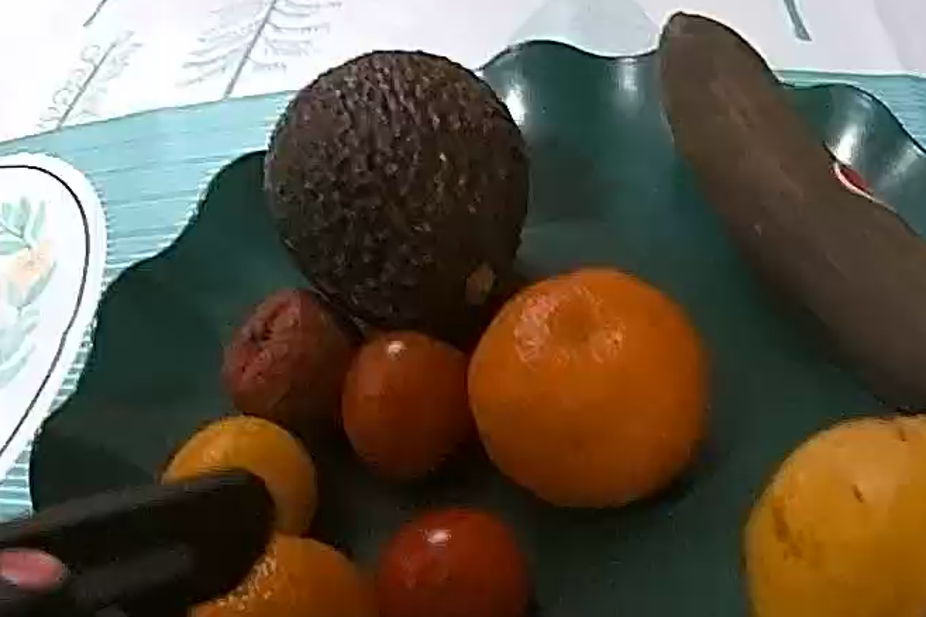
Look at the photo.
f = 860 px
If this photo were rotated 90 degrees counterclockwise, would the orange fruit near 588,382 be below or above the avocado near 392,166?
Above
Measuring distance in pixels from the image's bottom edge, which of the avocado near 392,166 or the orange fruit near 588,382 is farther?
The avocado
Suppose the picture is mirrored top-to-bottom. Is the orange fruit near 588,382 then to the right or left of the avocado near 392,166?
Right
